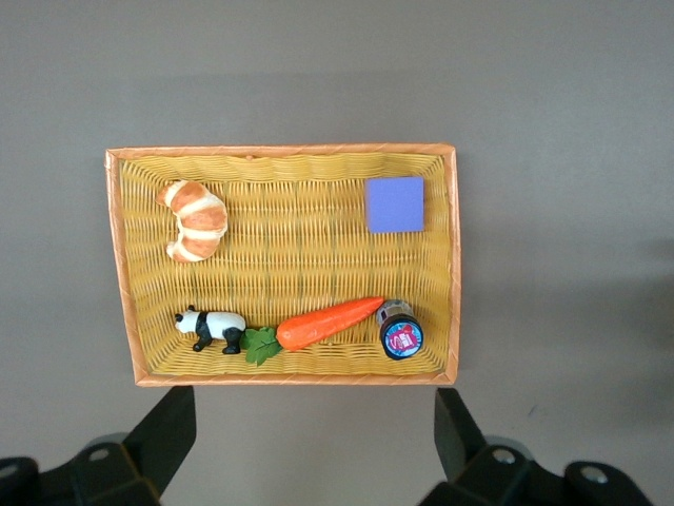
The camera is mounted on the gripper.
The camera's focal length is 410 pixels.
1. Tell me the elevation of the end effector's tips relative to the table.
14.9 inches
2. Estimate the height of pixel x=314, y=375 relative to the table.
2.6 inches
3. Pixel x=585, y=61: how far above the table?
0.0 inches
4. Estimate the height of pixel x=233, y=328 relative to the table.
1.6 inches
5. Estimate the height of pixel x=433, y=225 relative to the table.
1.5 inches
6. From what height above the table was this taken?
20.9 inches
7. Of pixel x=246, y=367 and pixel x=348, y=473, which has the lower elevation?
Pixel x=348, y=473
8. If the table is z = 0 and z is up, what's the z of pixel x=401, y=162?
1.9 inches
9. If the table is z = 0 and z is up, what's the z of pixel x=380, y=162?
1.7 inches
